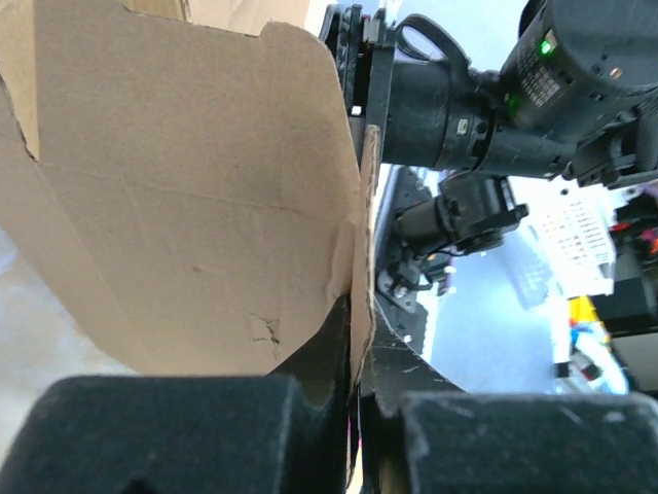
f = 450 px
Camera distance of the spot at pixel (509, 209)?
17.5 inches.

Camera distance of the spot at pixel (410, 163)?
9.7 inches.

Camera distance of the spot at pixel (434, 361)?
21.0 inches.

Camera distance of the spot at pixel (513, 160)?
9.3 inches.

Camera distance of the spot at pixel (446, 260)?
24.0 inches.

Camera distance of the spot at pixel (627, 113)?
8.6 inches.

